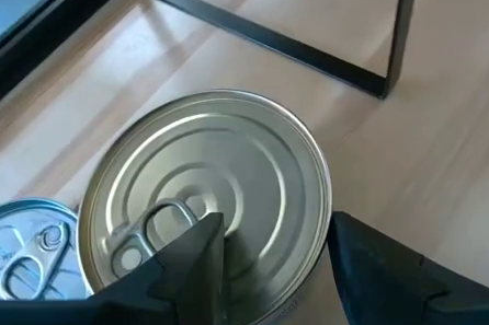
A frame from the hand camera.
Input: In mm, how far is the silver lid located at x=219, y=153 from the fingertips along x, y and z, given camera axes x right, y down, z forward? Positive values mean it lies in that axis's positive direction from the fingertips.
Output: (-20, -24, 15)
